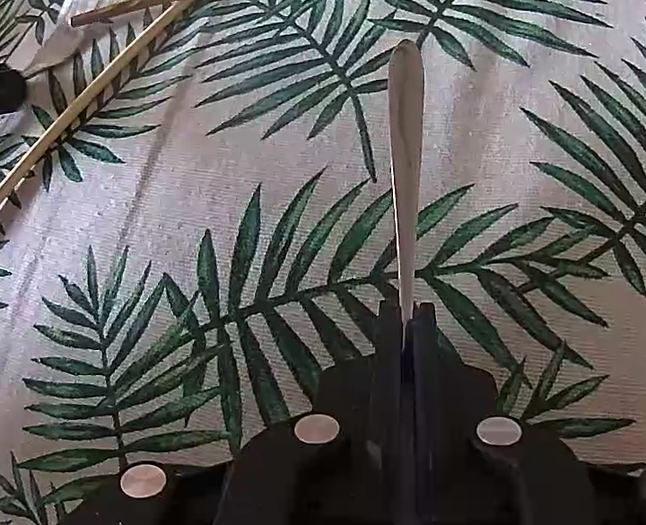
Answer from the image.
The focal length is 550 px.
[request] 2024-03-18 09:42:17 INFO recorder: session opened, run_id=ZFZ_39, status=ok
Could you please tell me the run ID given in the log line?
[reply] The run ID is ZFZ_39.
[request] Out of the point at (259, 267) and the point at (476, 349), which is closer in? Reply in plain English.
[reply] That's the point at (476, 349).
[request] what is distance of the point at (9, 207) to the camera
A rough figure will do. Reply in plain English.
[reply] I'd estimate 194 millimetres.
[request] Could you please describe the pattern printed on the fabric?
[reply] The fabric has a pattern of green, palm-like leaves on a pale background.
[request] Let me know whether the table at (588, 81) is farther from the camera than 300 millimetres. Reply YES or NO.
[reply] NO.
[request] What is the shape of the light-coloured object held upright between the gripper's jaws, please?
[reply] Long and thin with a rounded end.
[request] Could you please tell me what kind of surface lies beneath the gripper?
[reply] A surface covered with patterned fabric.
